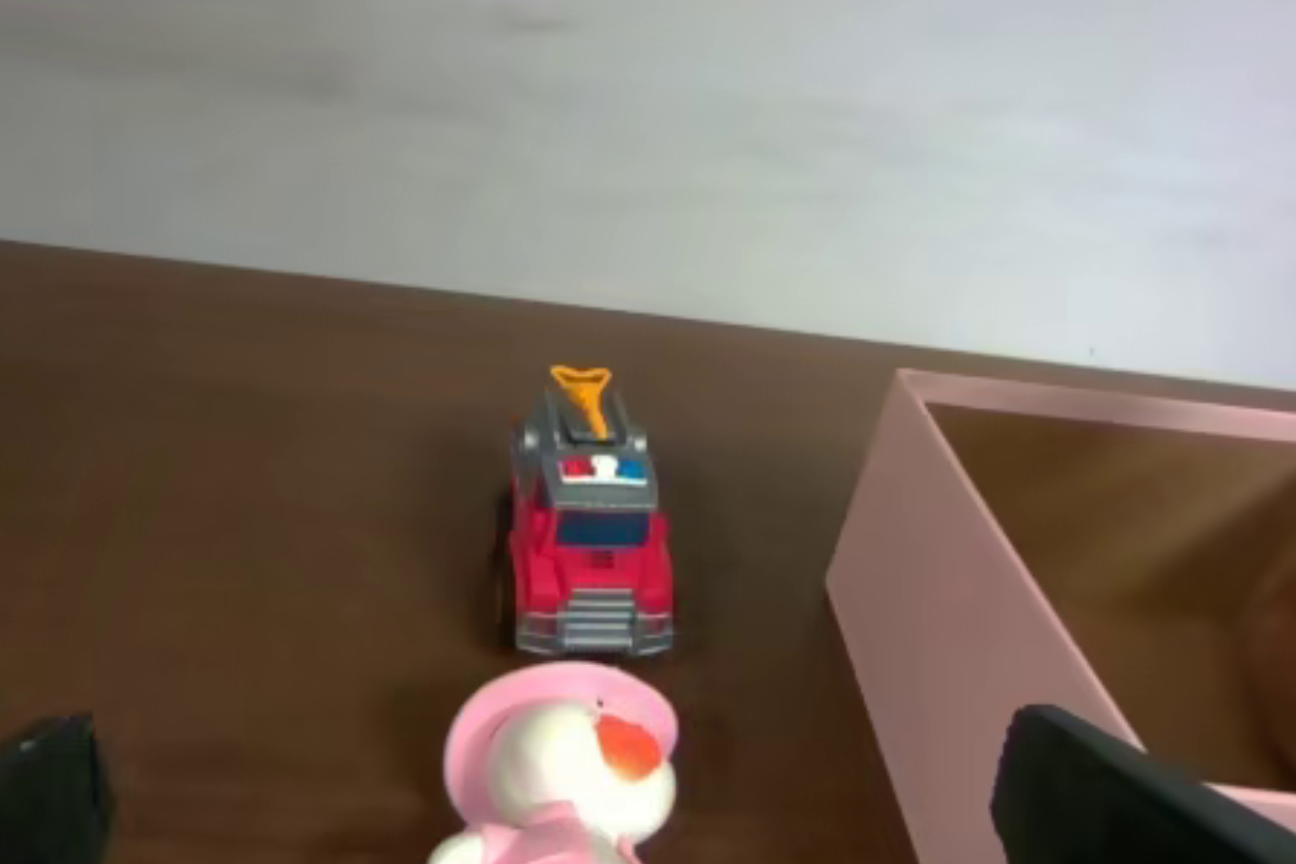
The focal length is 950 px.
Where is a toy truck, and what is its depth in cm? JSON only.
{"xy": [587, 561], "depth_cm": 31.9}
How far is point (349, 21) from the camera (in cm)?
54.9
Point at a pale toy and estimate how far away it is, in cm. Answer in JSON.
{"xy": [566, 729], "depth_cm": 25.2}
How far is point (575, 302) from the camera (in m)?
0.633
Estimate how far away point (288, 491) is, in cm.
41.7
